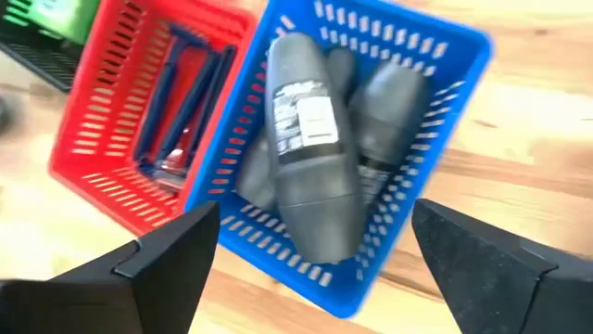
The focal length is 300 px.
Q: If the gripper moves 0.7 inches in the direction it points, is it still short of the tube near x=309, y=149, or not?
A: Yes.
